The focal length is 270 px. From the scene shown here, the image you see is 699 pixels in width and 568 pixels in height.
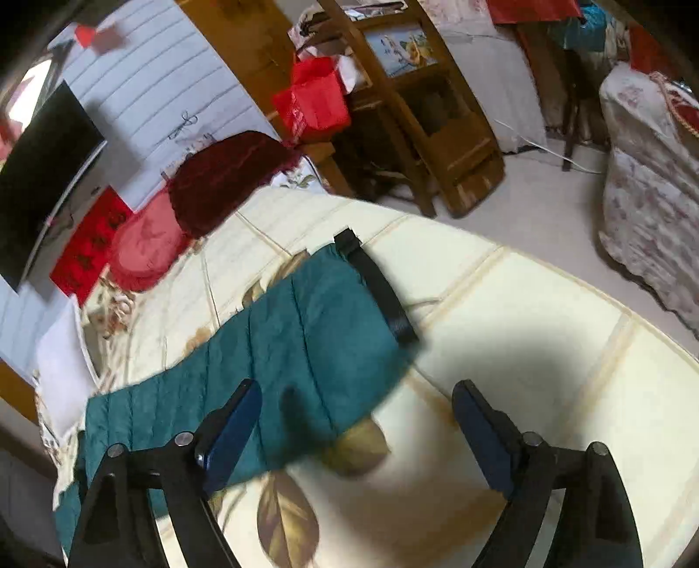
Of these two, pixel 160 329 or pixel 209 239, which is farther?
pixel 209 239

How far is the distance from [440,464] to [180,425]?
191 mm

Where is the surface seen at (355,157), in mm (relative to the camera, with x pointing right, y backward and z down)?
(18, -904, -570)

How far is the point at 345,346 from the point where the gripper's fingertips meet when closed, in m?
0.02

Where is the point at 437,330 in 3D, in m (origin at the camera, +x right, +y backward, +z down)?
(0.051, -0.153, 0.013)

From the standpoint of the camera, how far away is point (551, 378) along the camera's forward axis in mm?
104

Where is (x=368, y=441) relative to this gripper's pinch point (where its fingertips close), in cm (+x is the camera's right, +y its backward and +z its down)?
(0.8, -0.2, 3.4)

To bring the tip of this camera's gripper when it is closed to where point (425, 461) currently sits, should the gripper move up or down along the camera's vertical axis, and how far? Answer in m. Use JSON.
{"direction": "down", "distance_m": 0.037}

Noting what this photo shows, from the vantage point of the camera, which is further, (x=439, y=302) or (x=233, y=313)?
(x=233, y=313)

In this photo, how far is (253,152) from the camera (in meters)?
0.83

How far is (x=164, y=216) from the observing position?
2.451ft

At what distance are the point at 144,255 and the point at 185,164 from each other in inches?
14.75

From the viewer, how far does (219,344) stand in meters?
0.20

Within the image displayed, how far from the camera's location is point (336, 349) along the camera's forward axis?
0.14 metres

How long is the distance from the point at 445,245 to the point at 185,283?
1.546 feet

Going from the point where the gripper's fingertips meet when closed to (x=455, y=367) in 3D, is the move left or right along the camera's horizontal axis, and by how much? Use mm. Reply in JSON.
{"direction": "right", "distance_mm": 55}

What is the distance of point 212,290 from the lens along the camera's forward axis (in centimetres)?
35.2

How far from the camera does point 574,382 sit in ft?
0.31

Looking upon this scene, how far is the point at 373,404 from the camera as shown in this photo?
0.457ft

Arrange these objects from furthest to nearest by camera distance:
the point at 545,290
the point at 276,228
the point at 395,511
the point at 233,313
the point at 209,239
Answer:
the point at 209,239
the point at 276,228
the point at 233,313
the point at 545,290
the point at 395,511

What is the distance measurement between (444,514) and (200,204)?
0.98m

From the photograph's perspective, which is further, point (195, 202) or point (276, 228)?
point (195, 202)

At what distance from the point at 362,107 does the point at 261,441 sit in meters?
0.87

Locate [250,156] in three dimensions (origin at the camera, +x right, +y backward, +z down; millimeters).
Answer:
(-360, -819, -550)

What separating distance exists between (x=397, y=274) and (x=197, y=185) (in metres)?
0.92

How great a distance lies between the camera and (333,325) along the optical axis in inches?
5.81

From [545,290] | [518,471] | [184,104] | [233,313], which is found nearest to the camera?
[518,471]
